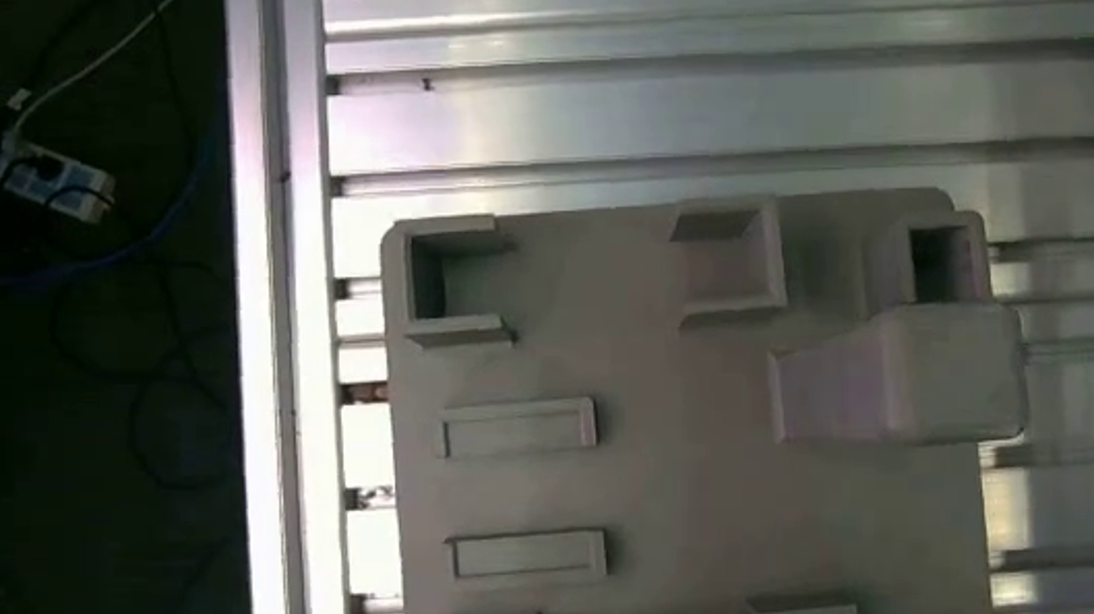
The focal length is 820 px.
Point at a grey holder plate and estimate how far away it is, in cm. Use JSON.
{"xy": [714, 480], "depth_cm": 30.3}
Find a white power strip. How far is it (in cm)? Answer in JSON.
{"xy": [32, 170], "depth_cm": 110.8}
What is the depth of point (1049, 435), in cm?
31.4
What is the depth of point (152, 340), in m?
1.13
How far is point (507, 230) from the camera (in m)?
0.31
